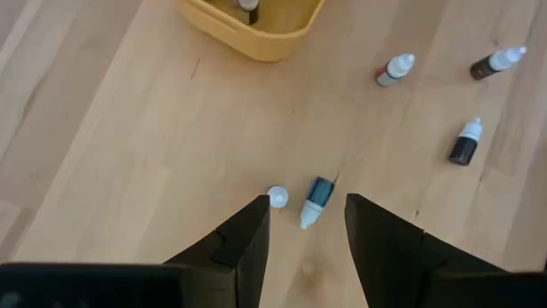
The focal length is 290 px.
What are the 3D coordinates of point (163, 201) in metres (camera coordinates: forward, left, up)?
(0.252, 0.097, -0.042)

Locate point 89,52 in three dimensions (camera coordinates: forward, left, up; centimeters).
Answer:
(25.7, 16.6, 9.1)

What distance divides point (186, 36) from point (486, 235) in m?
0.351

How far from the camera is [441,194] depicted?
0.282 m

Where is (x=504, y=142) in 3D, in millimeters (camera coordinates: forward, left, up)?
(295, -240, 12)

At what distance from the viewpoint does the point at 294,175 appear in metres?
0.267

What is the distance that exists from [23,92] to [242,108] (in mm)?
191

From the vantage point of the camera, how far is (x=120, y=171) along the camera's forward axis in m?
0.250

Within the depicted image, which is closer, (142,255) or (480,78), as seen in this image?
(142,255)

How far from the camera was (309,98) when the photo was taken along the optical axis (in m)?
0.276

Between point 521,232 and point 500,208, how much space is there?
33mm

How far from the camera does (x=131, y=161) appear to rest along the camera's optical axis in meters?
0.252

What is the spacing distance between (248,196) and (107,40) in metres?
0.191

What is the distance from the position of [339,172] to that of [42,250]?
26.8 cm

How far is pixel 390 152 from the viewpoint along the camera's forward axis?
0.918 ft

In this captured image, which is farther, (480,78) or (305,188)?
(480,78)

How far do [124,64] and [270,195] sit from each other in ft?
0.584

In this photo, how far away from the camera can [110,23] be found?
262mm

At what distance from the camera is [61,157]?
246 mm

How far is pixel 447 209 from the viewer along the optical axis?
281mm

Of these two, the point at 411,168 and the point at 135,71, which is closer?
the point at 135,71
